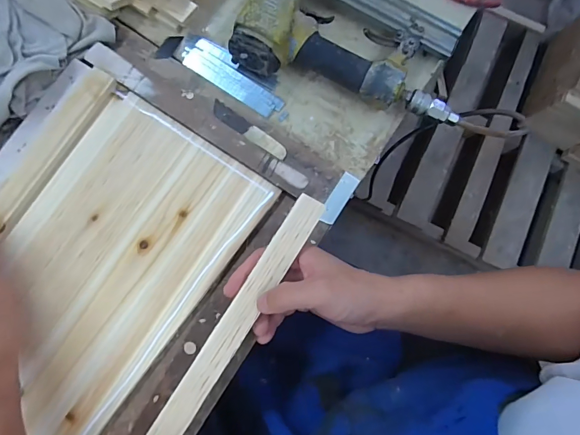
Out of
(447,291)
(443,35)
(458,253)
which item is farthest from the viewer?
(458,253)

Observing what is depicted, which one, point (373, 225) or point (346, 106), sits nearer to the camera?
point (346, 106)

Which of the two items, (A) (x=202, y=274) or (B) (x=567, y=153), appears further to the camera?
(B) (x=567, y=153)

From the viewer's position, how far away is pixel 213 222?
387 mm

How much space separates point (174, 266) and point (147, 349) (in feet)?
0.28

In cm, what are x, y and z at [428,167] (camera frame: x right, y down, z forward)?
(39.2, -14.3, 103.8)

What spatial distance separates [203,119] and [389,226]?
80.9cm

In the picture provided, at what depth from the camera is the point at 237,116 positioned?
0.42 meters

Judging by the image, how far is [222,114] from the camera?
414 millimetres

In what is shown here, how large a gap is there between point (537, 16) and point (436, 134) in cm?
66.3

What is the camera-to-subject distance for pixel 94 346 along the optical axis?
358mm

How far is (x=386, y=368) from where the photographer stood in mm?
432

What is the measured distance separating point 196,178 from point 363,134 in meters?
0.20

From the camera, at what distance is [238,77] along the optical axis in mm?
429

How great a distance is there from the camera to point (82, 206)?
0.38 m

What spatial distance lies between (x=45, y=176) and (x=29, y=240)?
0.07 m

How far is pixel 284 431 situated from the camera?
0.42 m

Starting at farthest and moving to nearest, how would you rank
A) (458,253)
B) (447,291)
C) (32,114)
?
(458,253) > (32,114) > (447,291)

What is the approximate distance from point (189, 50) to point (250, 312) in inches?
12.43

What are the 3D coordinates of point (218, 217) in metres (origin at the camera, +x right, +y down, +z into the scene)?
(-0.077, 0.000, 0.388)

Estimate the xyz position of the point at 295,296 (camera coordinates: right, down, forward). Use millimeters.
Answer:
(4, 66, 305)

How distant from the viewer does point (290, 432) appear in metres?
0.41

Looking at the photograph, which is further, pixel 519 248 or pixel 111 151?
pixel 519 248
